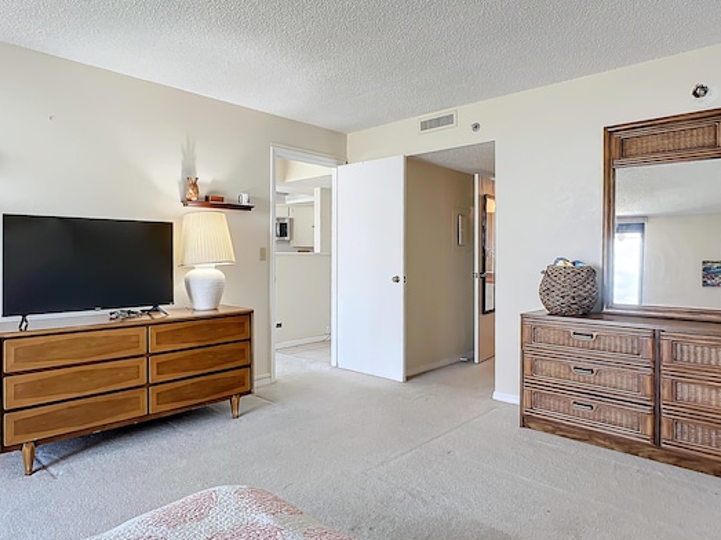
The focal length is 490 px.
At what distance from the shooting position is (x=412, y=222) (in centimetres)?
463

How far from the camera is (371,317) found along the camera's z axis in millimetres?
4639

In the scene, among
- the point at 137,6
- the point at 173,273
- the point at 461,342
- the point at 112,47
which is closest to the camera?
the point at 137,6

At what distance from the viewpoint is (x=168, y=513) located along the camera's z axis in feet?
3.93

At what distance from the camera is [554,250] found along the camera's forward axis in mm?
3586

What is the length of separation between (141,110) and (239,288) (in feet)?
5.02

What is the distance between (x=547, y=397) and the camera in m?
3.15

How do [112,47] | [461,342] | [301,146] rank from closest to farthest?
[112,47], [301,146], [461,342]

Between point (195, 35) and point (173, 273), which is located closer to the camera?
point (195, 35)

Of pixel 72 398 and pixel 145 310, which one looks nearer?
pixel 72 398

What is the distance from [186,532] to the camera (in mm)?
1107

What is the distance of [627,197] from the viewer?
3.27 m

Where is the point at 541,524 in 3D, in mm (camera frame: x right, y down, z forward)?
(755, 1065, 2109)

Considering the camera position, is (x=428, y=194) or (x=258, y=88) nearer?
(x=258, y=88)

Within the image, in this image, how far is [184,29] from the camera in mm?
2607

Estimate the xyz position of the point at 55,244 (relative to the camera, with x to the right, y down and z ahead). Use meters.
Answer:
(-1.77, -0.15, 2.78)

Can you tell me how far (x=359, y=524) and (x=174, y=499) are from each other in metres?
0.86

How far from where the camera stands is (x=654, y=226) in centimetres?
321

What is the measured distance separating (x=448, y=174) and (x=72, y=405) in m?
3.89

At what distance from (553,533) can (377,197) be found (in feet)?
10.3

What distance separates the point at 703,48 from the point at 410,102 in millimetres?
1906

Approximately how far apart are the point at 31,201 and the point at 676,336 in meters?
3.77

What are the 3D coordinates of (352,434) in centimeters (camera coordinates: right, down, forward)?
(-6, 103, 310)
